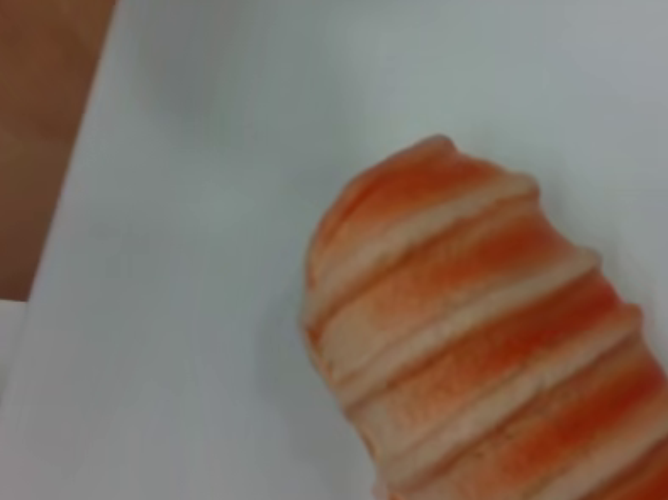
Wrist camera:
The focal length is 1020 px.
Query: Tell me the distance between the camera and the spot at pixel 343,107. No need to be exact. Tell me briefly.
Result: The spot at pixel 343,107 sits 11 inches from the camera.
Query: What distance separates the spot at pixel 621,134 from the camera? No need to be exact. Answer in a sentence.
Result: The camera sees the spot at pixel 621,134 at a depth of 10 inches.
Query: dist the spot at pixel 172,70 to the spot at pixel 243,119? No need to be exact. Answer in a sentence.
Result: distance from the spot at pixel 172,70 to the spot at pixel 243,119 is roughly 1 inch
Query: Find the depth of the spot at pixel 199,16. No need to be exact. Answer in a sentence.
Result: The spot at pixel 199,16 has a depth from the camera of 11 inches.
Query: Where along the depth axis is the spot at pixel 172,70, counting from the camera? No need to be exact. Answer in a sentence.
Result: In this image, the depth of the spot at pixel 172,70 is roughly 11 inches.
